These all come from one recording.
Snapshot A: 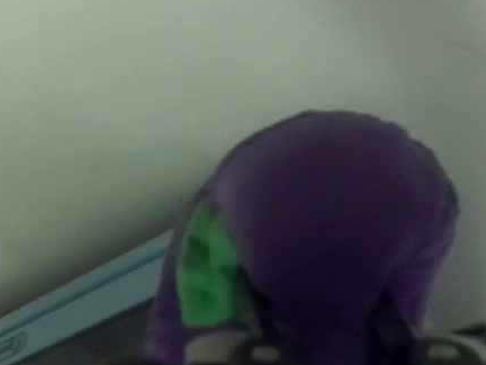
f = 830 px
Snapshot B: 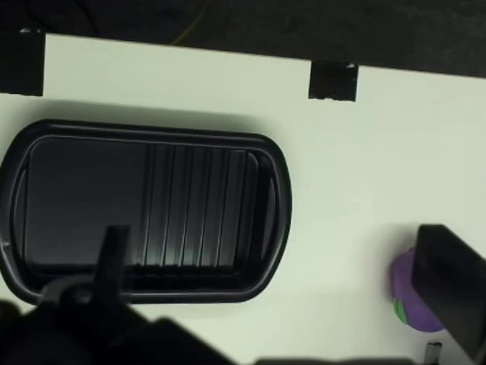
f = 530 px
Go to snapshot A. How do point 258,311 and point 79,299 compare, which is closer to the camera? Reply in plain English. Going with point 258,311.
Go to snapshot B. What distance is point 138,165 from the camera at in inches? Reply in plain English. Looks like 17.7 inches.
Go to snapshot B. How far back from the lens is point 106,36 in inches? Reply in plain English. Looks like 44.7 inches.
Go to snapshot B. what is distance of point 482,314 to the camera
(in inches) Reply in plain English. Somewhere near 5.3 inches.
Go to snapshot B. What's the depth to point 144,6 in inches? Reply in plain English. Point 144,6 sits about 45.6 inches away.
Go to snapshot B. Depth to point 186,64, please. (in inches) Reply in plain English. Estimated at 17.9 inches.
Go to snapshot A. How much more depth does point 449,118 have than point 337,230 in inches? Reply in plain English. 6.0 inches more distance.
